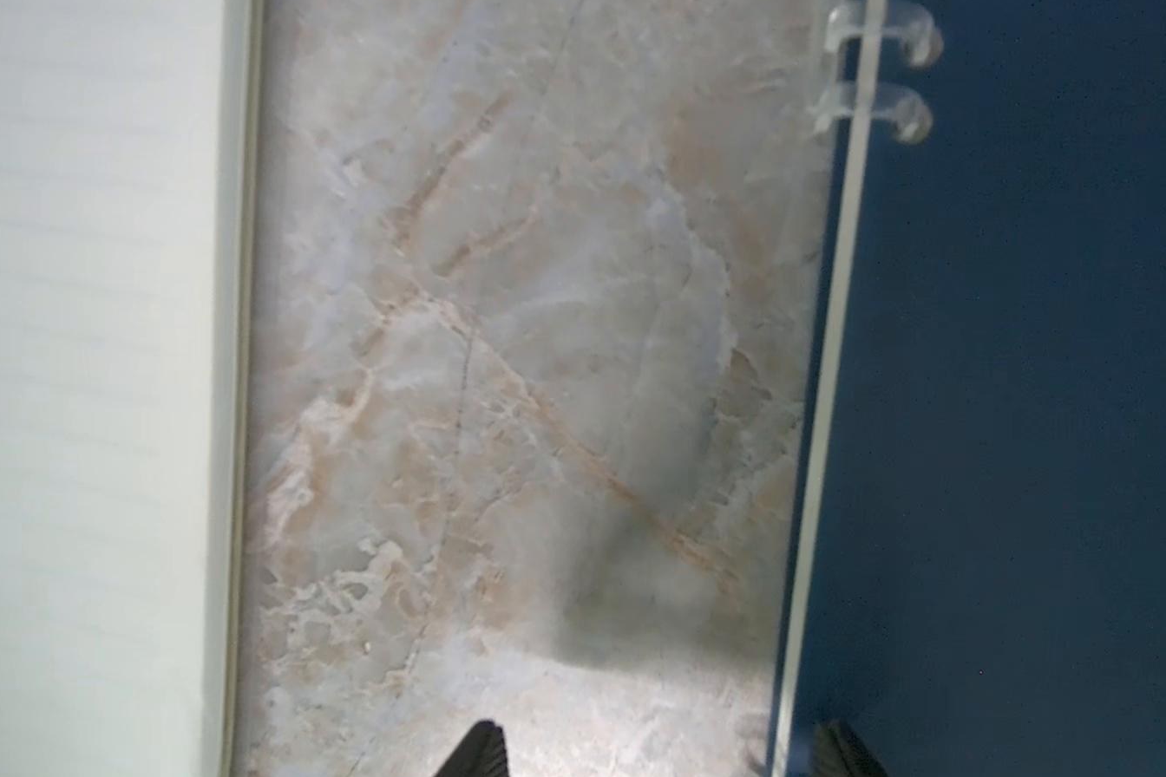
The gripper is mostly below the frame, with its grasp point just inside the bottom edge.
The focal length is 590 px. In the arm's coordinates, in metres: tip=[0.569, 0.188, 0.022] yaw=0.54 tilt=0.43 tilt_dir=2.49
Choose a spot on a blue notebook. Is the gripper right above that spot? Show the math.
Blue notebook: at (1151, 364)
Going straight down, the gripper lands at: (659, 715)
Gap right in the picture ≈ 0.072 m
Gap up in the picture ≈ 0.060 m
Picture right, in the arm's axes = (cos(yaw), sin(yaw)) = (cos(0.54), sin(0.54)) = (0.858, 0.514)
Picture up, in the arm's axes = (-sin(yaw), cos(yaw)) = (-0.514, 0.858)
Move = gap right × picture right + gap up × picture up = 0.072 × (0.858, 0.514) + 0.060 × (-0.514, 0.858) = (0.031, 0.088) m
Goal = tip + move = (0.569, 0.188) + (0.031, 0.088) = (0.600, 0.276) m
Distance to move = √(0.031² + 0.088²) = 0.093 m
Lined up (within 0.02 m)? 0.093 ≥ 0.02, so no
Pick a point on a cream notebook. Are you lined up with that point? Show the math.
Cream notebook: at (6, 318)
Going straight down, the gripper lands at: (659, 715)
Gap right in the picture ≈ -0.137 m
Gap up in the picture ≈ 0.068 m
Picture right, in the arm's axes = (cos(yaw), sin(yaw)) = (cos(0.54), sin(0.54)) = (0.858, 0.514)
Picture up, in the arm's axes = (-sin(yaw), cos(yaw)) = (-0.514, 0.858)
Move = gap right × picture right + gap up × picture up = -0.137 × (0.858, 0.514) + 0.068 × (-0.514, 0.858) = (-0.152, -0.012) m
Goal = tip + move = (0.569, 0.188) + (-0.152, -0.012) = (0.417, 0.176) m
Distance to move = √((-0.152)² + (-0.012)²) = 0.152 m
Lined up (within 0.02 m)? 0.152 ≥ 0.02, so no
